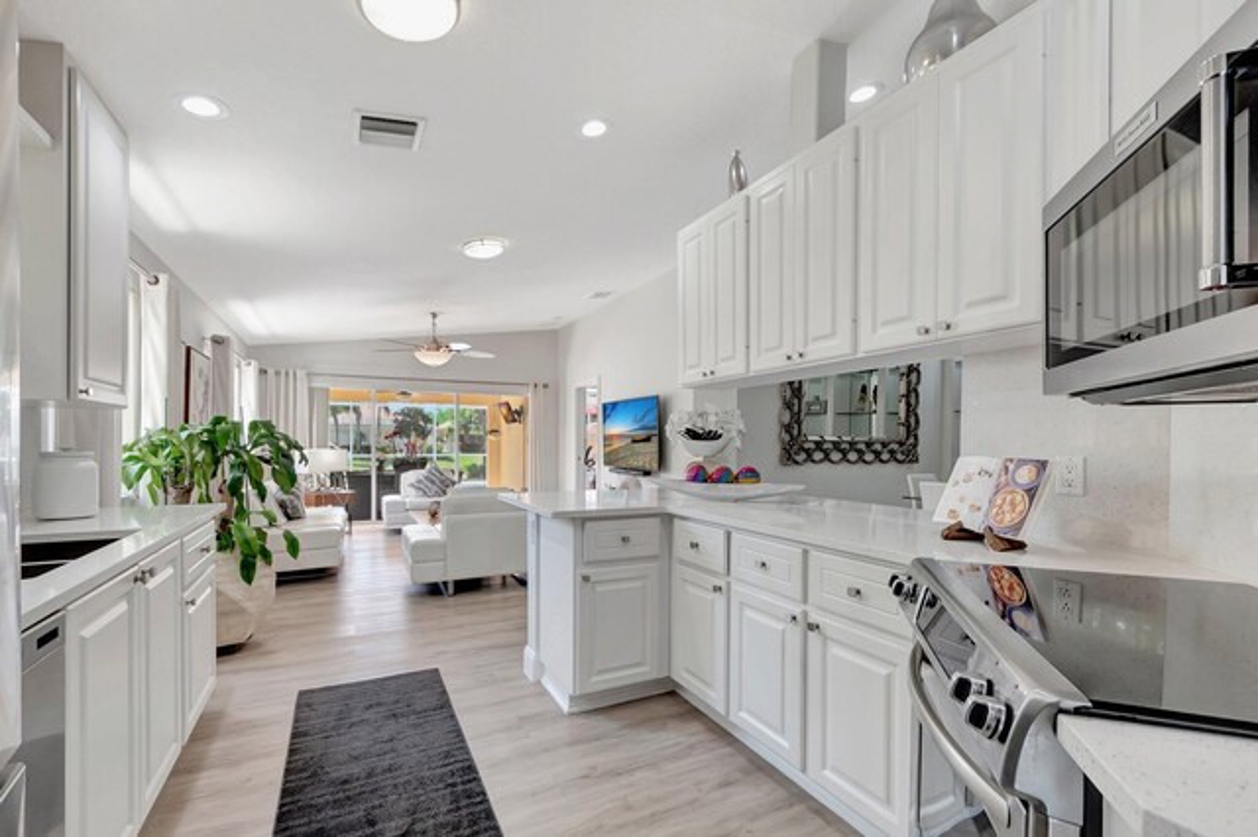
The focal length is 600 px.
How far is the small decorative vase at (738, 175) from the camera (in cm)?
297.3
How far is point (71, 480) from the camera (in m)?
2.19
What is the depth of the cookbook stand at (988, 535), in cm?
164.6
